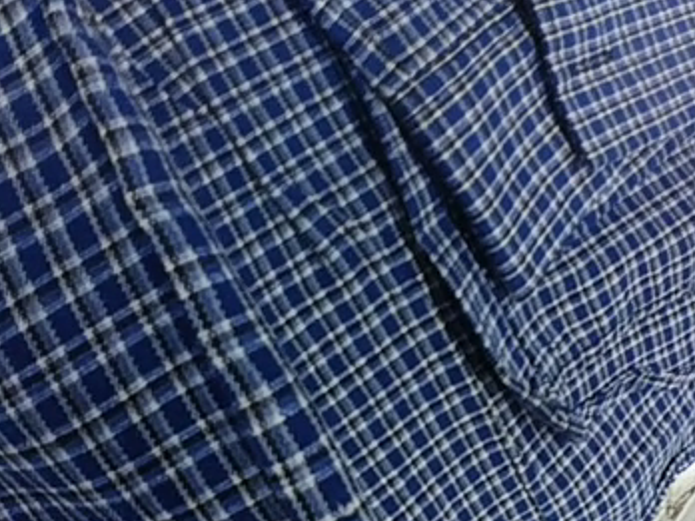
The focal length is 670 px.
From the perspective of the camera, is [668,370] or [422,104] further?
[668,370]

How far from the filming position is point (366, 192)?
0.137 meters

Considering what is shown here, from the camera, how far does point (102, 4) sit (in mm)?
114

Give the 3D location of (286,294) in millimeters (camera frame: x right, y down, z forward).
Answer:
(-12, 7, 133)

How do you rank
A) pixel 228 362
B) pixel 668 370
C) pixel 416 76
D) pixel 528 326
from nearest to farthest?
pixel 228 362
pixel 416 76
pixel 528 326
pixel 668 370

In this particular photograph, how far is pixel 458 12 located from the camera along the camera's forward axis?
135mm

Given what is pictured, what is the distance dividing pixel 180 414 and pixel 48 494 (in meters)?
0.031

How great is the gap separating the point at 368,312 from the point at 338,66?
0.051 m

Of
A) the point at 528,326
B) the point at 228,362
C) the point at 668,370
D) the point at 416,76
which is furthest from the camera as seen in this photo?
the point at 668,370

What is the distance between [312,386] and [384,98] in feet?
0.195

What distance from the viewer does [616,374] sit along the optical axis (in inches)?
6.71

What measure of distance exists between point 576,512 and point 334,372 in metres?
0.082

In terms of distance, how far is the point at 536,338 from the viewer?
152 millimetres

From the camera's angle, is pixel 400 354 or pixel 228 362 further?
pixel 400 354

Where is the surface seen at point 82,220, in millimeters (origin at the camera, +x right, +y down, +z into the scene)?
(-42, -7, 102)

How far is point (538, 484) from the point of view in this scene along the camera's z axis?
0.159 m

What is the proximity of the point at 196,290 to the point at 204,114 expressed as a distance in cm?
3.9

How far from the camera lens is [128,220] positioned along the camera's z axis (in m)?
0.102

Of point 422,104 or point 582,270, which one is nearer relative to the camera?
point 422,104

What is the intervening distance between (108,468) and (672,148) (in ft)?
0.497

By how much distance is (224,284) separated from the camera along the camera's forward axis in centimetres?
10.4

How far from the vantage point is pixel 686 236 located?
16.2 centimetres

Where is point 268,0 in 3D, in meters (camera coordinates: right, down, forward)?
(-0.016, -0.051, 0.125)
